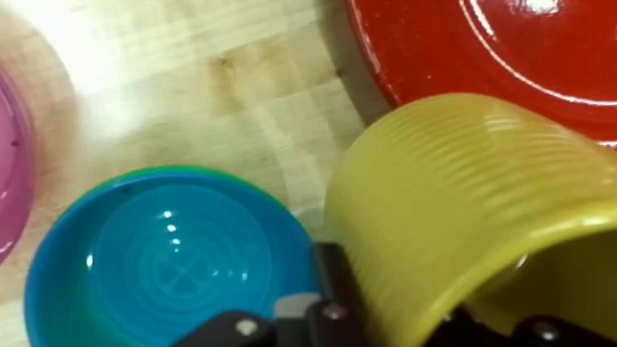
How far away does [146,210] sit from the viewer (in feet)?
0.857

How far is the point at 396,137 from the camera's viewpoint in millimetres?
172

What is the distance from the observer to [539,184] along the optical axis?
0.399 feet

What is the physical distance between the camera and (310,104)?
274mm

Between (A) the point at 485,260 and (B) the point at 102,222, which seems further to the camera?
(B) the point at 102,222

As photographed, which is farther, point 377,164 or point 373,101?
point 373,101

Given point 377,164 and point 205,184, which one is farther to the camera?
point 205,184

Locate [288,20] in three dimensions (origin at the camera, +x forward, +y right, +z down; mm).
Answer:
(263, -9, -65)

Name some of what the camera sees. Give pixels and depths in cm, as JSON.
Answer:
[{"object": "flat glossy red plate", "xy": [403, 8], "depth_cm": 25.1}]

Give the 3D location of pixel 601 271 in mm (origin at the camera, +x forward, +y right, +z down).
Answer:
(186, 86, 29)

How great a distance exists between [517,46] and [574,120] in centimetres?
4.3

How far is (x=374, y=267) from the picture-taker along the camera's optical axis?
13.8 centimetres

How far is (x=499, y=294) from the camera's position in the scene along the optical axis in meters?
0.211

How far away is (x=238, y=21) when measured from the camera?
259 mm

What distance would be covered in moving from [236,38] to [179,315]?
129 mm

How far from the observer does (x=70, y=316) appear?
0.796 feet

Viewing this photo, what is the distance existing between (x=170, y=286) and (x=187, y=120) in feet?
0.253

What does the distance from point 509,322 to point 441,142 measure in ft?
0.270
